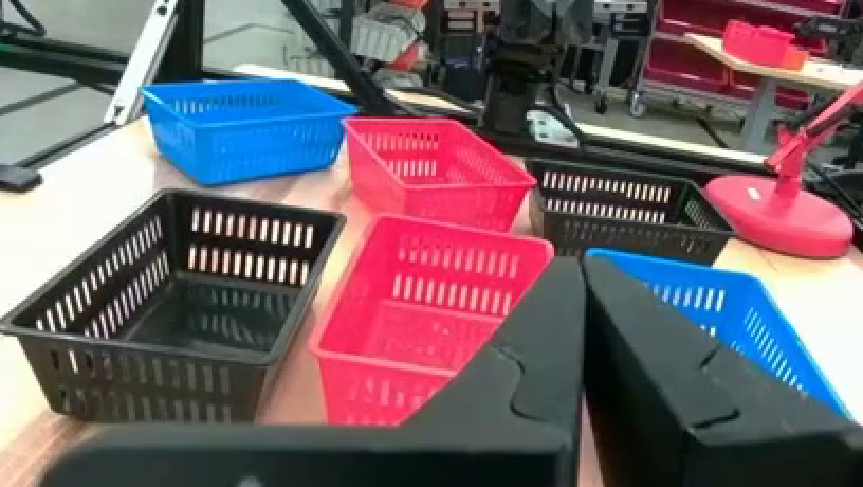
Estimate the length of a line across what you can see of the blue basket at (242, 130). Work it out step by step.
Physical size ~ 14.9 cm
Edges: (155, 136), (341, 128)
Size in the image = sqrt((341 - 155)**2 + (136 - 128)**2) = 186 px
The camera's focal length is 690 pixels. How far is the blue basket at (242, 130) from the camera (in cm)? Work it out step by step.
Distance from the camera = focal length * physical size / size in the image = 690 * 14.9 / 186 = 55.3 cm
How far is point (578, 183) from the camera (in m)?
0.59
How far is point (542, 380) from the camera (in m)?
0.07
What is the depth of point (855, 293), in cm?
57.4
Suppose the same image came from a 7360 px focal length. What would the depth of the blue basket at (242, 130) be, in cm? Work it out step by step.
Distance from the camera = focal length * physical size / size in the image = 7360 * 14.9 / 186 = 589.6 cm
